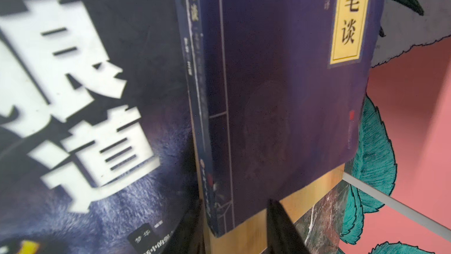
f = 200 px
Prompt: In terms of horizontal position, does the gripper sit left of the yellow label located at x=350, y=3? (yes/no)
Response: Yes.

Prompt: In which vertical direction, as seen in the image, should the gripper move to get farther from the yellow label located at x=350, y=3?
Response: Down.

